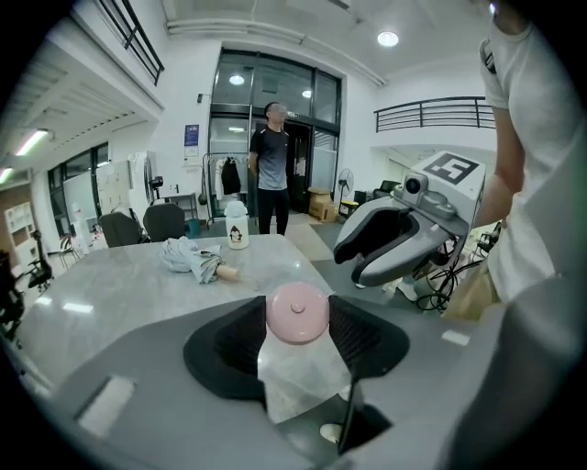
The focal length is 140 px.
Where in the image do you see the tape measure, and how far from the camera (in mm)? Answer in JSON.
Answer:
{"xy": [298, 313], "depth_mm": 87}

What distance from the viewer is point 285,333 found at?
0.078 meters

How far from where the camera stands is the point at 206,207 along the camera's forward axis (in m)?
2.638

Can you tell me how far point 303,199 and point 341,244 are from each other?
12.746ft

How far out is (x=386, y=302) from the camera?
109.7 cm

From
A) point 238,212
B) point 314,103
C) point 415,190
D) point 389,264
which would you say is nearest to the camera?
point 389,264

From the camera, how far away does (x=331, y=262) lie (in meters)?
1.731

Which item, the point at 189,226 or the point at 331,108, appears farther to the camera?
the point at 331,108

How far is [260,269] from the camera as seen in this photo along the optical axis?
1.383ft

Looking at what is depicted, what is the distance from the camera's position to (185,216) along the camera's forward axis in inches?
95.41

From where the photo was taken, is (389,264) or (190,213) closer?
(389,264)

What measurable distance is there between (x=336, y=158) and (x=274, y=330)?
460.6 centimetres

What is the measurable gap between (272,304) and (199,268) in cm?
32.6

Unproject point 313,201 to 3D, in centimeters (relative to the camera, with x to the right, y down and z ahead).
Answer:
(47.8, -80.6, 367.8)

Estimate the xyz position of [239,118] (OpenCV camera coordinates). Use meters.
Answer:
(-1.288, -2.596, 2.538)

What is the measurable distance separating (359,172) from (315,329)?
14.960ft

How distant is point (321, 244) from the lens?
7.289 feet

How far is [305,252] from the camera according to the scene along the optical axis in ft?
6.379

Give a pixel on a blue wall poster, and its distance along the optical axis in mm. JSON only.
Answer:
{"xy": [191, 139], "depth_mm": 2043}
